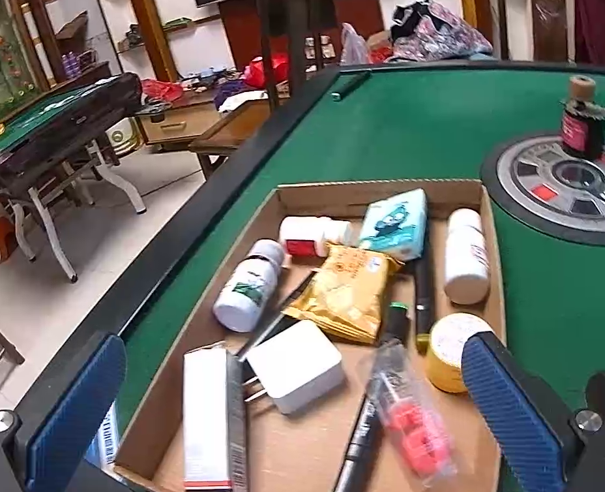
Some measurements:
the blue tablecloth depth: Blue tablecloth not found.
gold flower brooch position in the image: Not in frame.
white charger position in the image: (296, 365)
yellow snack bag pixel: (352, 290)
